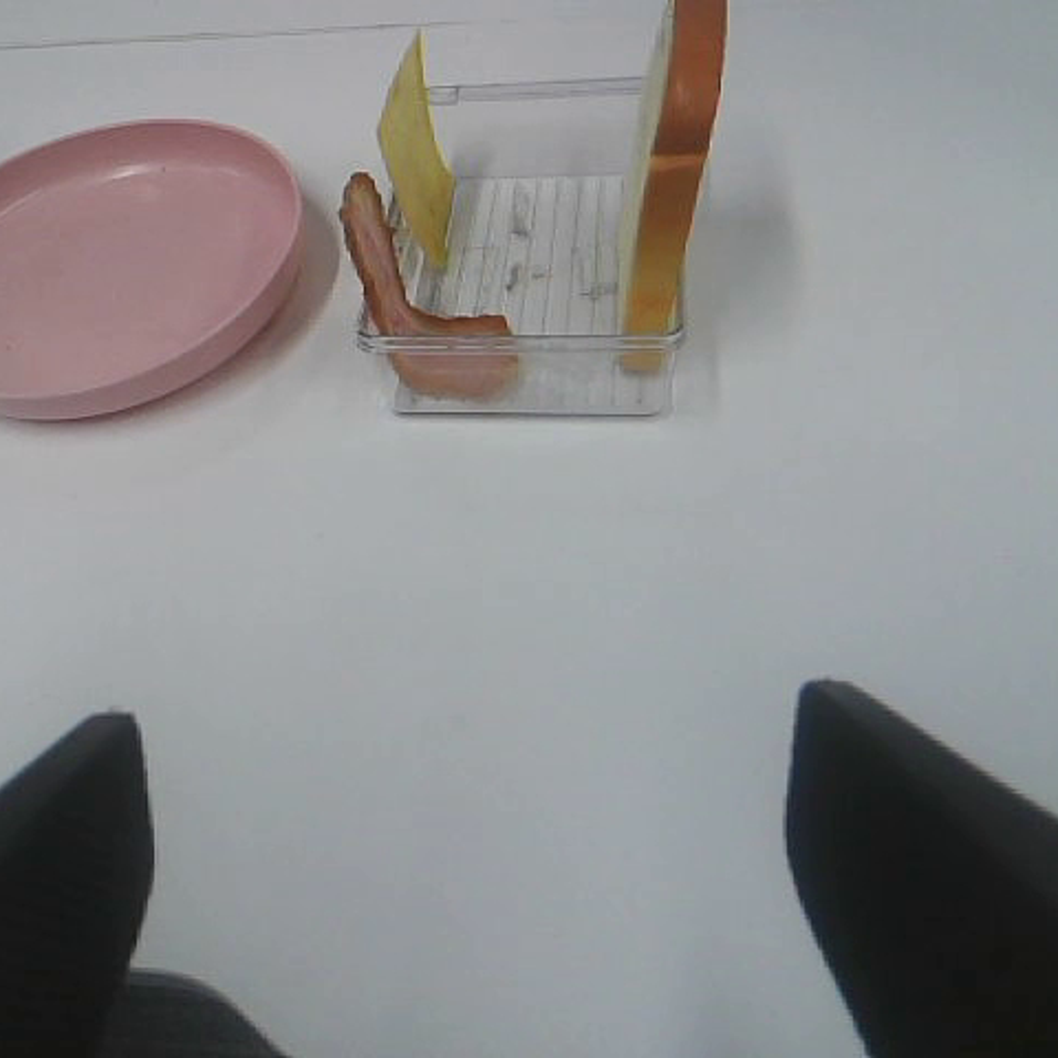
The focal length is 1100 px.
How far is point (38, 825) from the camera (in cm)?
9.3
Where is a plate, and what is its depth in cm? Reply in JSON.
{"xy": [122, 254], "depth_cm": 57.2}
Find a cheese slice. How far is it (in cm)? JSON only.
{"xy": [419, 175], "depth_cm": 53.1}
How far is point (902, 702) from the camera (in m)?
0.370
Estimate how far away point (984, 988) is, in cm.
8.2
